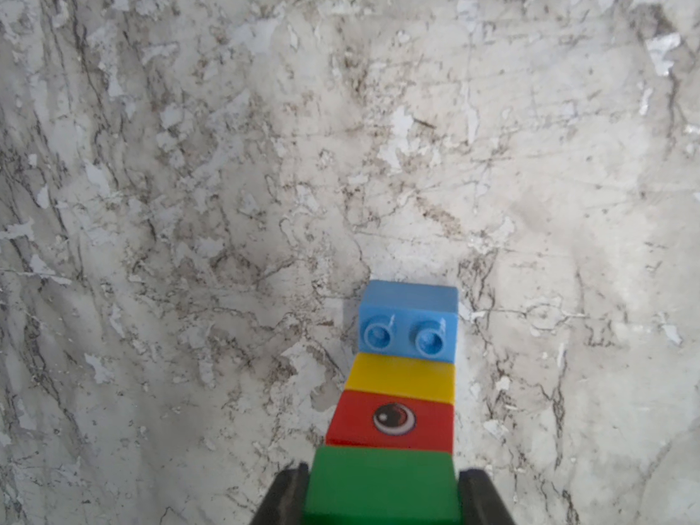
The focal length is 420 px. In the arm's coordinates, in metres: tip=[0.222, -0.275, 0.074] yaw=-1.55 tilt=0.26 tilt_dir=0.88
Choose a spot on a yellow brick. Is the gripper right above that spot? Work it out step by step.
Yellow brick: pixel (402, 377)
Going straight down, the gripper lands at: (373, 487)
Gap right in the picture ~ 0.003 m
Gap up in the picture ~ 0.009 m
Picture right, in the arm's axes = (cos(yaw), sin(yaw)) = (cos(-1.55), sin(-1.55)) = (0.021, -1.000)
Picture up, in the arm's axes = (-sin(yaw), cos(yaw)) = (1.000, 0.021)
Move = gap right * picture right + gap up * picture up = 0.003 * (0.021, -1.000) + 0.009 * (1.000, 0.021) = (0.009, -0.003) m
Goal = tip + move = (0.222, -0.275) + (0.009, -0.003) = (0.231, -0.278) m
Distance to move = sqrt(0.009**2 + (-0.003)**2) = 0.009 m
Lined up (within 0.02 m)? 0.009 < 0.02, so yes
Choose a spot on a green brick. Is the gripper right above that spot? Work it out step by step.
Green brick: pixel (381, 503)
Going straight down, the gripper lands at: (373, 487)
Gap right in the picture ~ 0.005 m
Gap up in the picture ~ 0.017 m (measured parallel to the ground, though from here the point appears below the landing spot)
Picture right, in the arm's axes = (cos(yaw), sin(yaw)) = (cos(-1.55), sin(-1.55)) = (0.021, -1.000)
Picture up, in the arm's axes = (-sin(yaw), cos(yaw)) = (1.000, 0.021)
Move = gap right * picture right + gap up * picture up = 0.005 * (0.021, -1.000) + 0.017 * (1.000, 0.021) = (0.017, -0.005) m
Goal = tip + move = (0.222, -0.275) + (0.017, -0.005) = (0.239, -0.280) m
Distance to move = sqrt(0.017**2 + (-0.005)**2) = 0.018 m
Lined up (within 0.02 m)? 0.018 < 0.02, so yes
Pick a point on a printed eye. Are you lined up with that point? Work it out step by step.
Printed eye: pixel (394, 419)
Going straight down, the gripper lands at: (373, 487)
Gap right in the picture ~ 0.003 m
Gap up in the picture ~ 0.009 m
Picture right, in the arm's axes = (cos(yaw), sin(yaw)) = (cos(-1.55), sin(-1.55)) = (0.021, -1.000)
Picture up, in the arm's axes = (-sin(yaw), cos(yaw)) = (1.000, 0.021)
Move = gap right * picture right + gap up * picture up = 0.003 * (0.021, -1.000) + 0.009 * (1.000, 0.021) = (0.009, -0.003) m
Goal = tip + move = (0.222, -0.275) + (0.009, -0.003) = (0.231, -0.278) m
Distance to move = sqrt(0.009**2 + (-0.003)**2) = 0.009 m
Lined up (within 0.02 m)? 0.009 < 0.02, so yes
